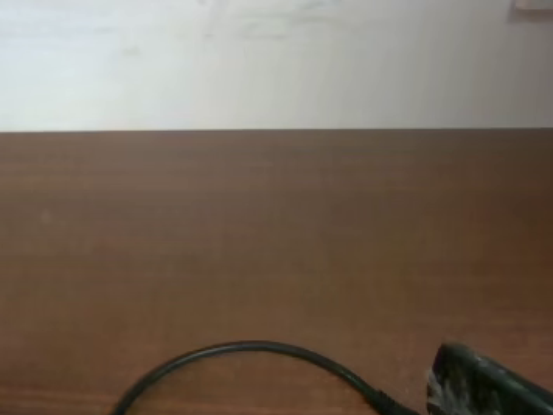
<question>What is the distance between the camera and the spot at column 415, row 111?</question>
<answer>64.3 cm</answer>
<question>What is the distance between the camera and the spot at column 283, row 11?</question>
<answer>56.2 cm</answer>
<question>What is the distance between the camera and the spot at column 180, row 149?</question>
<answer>57.3 cm</answer>
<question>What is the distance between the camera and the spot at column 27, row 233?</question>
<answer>41.6 cm</answer>
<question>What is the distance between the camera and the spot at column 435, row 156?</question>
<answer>59.0 cm</answer>
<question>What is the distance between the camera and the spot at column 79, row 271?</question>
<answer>37.9 cm</answer>
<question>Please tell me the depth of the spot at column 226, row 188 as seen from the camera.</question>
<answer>50.4 cm</answer>
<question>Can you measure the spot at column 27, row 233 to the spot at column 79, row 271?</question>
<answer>8.0 cm</answer>
